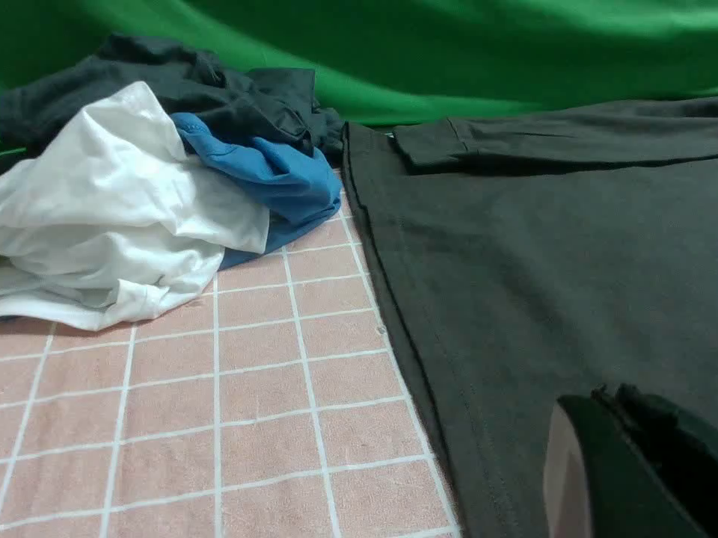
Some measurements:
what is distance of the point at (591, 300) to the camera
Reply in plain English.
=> Estimated at 41.6 cm.
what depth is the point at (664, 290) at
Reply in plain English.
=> Approximately 42.3 cm.
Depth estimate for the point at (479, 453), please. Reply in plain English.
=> Depth: 31.9 cm.
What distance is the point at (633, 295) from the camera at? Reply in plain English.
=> 42.0 cm from the camera.
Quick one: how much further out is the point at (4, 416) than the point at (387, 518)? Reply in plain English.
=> Around 6.0 cm, I think.
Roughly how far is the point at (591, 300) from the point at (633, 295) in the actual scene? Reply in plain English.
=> It comes to 2.7 cm.
